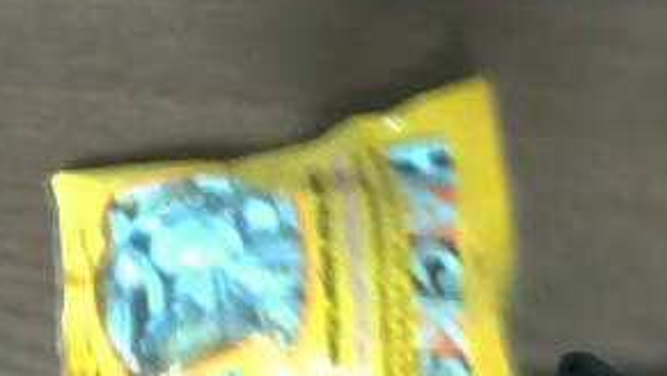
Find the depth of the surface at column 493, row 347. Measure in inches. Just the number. 9.2
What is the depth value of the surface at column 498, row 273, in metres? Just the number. 0.239
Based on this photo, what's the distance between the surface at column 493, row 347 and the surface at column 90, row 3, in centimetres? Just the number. 20.7
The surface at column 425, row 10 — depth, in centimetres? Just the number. 28.9
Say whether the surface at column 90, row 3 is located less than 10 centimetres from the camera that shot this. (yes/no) no
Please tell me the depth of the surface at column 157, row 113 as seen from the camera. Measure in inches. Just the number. 11.5
